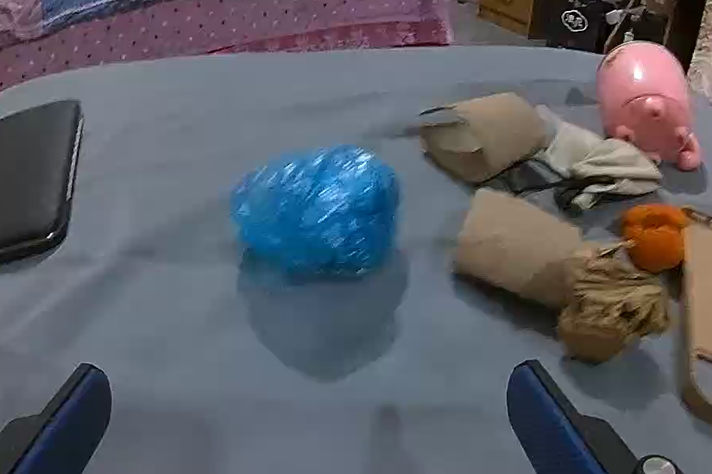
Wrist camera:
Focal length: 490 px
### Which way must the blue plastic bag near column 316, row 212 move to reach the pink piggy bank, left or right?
right

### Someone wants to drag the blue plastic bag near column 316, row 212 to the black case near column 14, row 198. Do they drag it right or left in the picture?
left

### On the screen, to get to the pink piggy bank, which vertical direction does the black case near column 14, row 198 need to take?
up

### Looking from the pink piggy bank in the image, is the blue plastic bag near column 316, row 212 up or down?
down

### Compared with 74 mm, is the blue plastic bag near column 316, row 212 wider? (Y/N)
N

